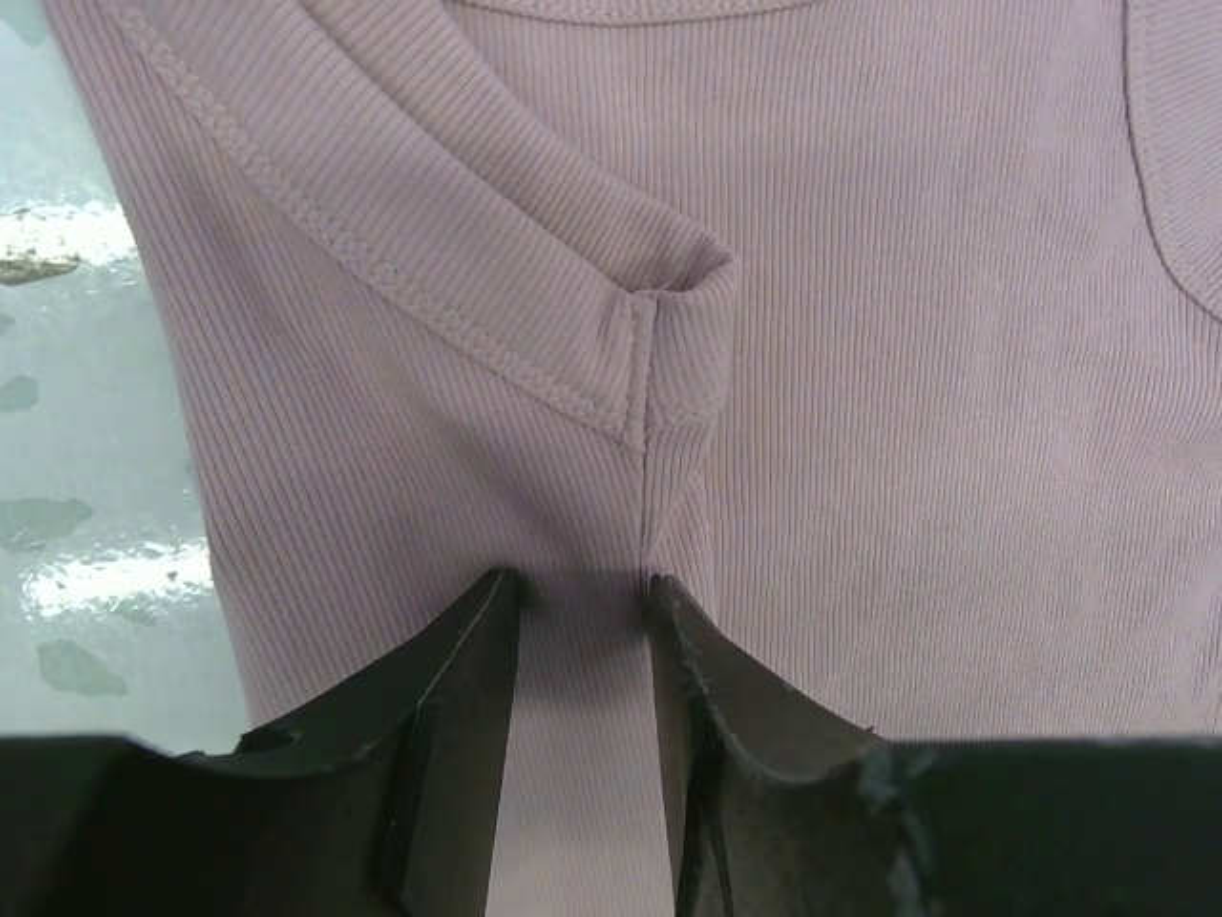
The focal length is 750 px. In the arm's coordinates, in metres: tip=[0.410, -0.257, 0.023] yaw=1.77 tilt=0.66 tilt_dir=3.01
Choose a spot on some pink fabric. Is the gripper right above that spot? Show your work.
Pink fabric: at (808, 310)
Going straight down, the gripper lands at: (576, 577)
Offset right in the image ≈ 0.050 m
Offset up in the image ≈ 0.054 m
Image right, in the arm's axes = (cos(yaw), sin(yaw)) = (cos(1.77), sin(1.77)) = (-0.198, 0.980)
Image up, in the arm's axes = (-sin(yaw), cos(yaw)) = (-0.980, -0.198)
Move = offset right × image right + offset up × image up = 0.050 × (-0.198, 0.980) + 0.054 × (-0.980, -0.198) = (-0.063, 0.038) m
Goal = tip + move = (0.410, -0.257) + (-0.063, 0.038) = (0.347, -0.219) m
Distance to move = √((-0.063)² + 0.038²) = 0.074 m
Lined up (within 0.02 m)? 0.074 ≥ 0.02, so no
